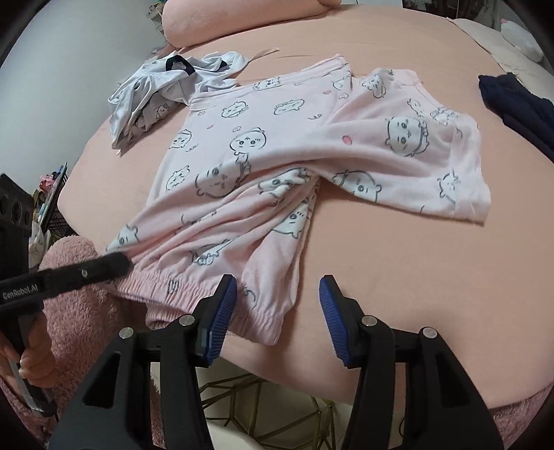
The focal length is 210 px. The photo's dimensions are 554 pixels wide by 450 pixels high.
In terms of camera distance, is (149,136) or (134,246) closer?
(134,246)

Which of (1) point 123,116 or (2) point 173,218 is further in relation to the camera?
(1) point 123,116

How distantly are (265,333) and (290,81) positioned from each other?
32.8cm

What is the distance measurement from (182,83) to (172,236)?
0.35 meters

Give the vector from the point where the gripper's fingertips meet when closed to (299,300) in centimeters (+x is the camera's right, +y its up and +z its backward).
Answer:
(1.7, -1.6, -1.7)

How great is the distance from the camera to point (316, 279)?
0.15 m

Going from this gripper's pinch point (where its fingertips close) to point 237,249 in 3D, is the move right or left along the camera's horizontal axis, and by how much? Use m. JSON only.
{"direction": "left", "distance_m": 0.027}

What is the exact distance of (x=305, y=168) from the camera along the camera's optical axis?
15.7 cm

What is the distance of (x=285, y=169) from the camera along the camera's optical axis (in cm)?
15.7

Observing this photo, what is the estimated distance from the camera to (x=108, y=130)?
51.7 centimetres

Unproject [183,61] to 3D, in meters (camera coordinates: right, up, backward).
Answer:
(-0.190, 0.348, -0.315)

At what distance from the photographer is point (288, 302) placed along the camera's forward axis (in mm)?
139

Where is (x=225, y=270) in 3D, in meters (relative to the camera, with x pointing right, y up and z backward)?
(-0.033, -0.030, -0.141)

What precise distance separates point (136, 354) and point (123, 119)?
0.43m

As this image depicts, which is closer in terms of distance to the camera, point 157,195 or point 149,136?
point 157,195

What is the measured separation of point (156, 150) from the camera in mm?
304

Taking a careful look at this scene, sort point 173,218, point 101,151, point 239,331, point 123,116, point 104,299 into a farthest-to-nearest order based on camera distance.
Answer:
point 101,151
point 123,116
point 104,299
point 173,218
point 239,331

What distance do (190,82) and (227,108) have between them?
0.15m

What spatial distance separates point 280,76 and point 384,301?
0.34m

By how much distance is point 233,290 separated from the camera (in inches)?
4.42

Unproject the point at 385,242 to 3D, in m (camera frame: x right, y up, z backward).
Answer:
(0.082, -0.012, -0.142)

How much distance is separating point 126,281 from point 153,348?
10.0cm

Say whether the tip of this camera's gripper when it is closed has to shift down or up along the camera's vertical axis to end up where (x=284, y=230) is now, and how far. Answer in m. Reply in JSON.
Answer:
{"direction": "up", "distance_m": 0.034}

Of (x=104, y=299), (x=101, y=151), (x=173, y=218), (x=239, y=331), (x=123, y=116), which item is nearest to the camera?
(x=239, y=331)

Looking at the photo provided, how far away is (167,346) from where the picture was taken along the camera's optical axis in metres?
0.06

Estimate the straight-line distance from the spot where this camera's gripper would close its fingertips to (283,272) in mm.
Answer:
13

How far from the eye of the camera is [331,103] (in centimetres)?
22.0
